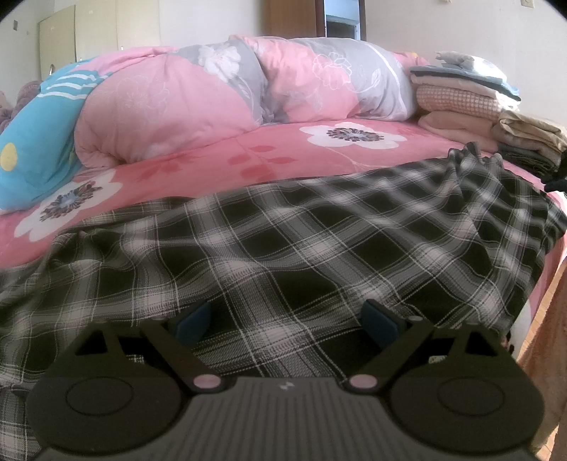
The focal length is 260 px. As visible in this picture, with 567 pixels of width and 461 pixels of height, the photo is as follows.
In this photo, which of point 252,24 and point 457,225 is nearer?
point 457,225

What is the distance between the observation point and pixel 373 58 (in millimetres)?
577

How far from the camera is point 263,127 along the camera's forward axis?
61.2cm

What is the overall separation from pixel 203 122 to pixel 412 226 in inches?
17.66

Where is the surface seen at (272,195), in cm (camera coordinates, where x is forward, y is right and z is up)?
(26.4, -1.3, 4.6)

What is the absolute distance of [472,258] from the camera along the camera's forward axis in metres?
0.172

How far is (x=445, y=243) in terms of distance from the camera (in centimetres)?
19.1

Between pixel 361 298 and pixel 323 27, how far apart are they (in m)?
2.973

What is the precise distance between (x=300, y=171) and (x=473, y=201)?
0.812ft

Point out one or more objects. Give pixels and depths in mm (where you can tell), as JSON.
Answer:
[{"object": "black-and-white plaid garment", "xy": [301, 241], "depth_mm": 202}, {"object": "blue pillow", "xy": [32, 142]}, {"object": "pink flowered bed", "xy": [284, 156], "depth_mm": 448}]

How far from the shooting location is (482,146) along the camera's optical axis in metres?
0.535

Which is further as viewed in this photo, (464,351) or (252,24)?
(252,24)

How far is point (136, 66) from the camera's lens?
40.0 centimetres

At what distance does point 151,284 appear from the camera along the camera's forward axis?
0.167 meters

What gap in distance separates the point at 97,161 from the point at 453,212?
0.619 m

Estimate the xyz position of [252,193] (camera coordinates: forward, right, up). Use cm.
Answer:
(26.5, -3.4, 5.0)

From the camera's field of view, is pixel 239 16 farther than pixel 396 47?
Yes

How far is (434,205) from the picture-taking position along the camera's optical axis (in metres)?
0.241
